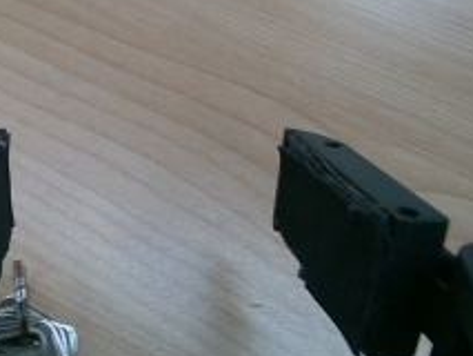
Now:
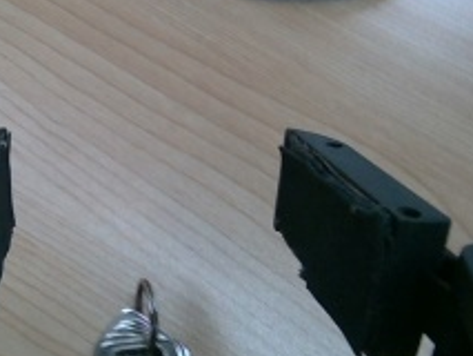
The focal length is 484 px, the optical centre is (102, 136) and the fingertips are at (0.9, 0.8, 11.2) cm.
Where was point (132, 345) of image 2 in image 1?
[7, 334]
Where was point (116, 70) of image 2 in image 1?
[3, 46]
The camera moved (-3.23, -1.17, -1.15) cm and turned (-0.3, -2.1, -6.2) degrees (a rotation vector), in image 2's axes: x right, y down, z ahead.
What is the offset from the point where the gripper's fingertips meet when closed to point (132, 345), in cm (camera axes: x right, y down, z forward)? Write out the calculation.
Match in image 1: (7, 334)
Lens distortion: small
With the camera's turn undone = (7, 334) rotated by (0.3, 2.1, 6.2) degrees = (5, 319)
Shift in x = 5 − 132 = -127 px
Pixels from centre = 5 − 102 = -97 px
Depth = (focal length × move right − pixels from centre × move ahead) ÷ shift = (484 × (-3.23) − (-97) × (-1.15)) ÷ (-127) = (-1563.32 − 111.55) ÷ (-127) = -1674.87 ÷ (-127) = 13.2 cm
Right of the camera = (x − centre x) × depth ÷ focal length = (132 − 102) × 13.2 ÷ 484 = 0.8 cm
Down from the camera = (y − centre y) × depth ÷ focal length = (345 − 136) × 13.2 ÷ 484 = 5.7 cm
From the fingertips = (right, down, depth) − fingertips = (0.8, 5.7, 13.2) − (0.9, 0.8, 11.2) = (-0.1, 4.9, 2.0) cm
If I closed now, would that point be between the fingertips? no
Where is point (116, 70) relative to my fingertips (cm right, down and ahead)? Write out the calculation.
Match in image 1: (3, 46)
Lens distortion: small
With the camera's turn undone = (3, 46) rotated by (0.3, 2.1, 6.2) degrees = (32, 35)
Shift in x = 32 − 116 = -84 px
Pixels from centre = 32 − 102 = -70 px
Depth = (focal length × move right − pixels from centre × move ahead) ÷ shift = (484 × (-3.23) − (-70) × (-1.15)) ÷ (-84) = (-1563.32 − 80.5) ÷ (-84) = -1643.82 ÷ (-84) = 19.6 cm
Right of the camera = (x − centre x) × depth ÷ focal length = (116 − 102) × 19.6 ÷ 484 = 0.6 cm
Down from the camera = (y − centre y) × depth ÷ focal length = (70 − 136) × 19.6 ÷ 484 = -2.7 cm
From the fingertips = (right, down, depth) − fingertips = (0.6, -2.7, 19.6) − (0.9, 0.8, 11.2) = (-0.3, -3.5, 8.4) cm
If I closed now, would that point be between the fingertips? no
